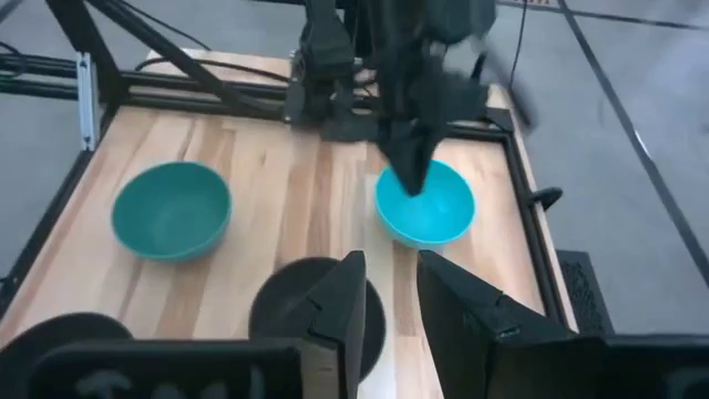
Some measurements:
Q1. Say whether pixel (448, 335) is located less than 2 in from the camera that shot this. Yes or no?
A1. No.

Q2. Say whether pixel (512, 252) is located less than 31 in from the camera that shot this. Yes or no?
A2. Yes.

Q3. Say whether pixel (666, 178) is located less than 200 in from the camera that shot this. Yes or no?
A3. Yes.

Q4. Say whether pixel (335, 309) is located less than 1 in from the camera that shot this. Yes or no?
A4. No.

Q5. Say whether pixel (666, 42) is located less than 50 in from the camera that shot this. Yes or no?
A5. No.

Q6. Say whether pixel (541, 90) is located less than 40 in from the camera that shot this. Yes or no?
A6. No.

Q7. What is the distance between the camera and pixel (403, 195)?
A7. 22.8 in.

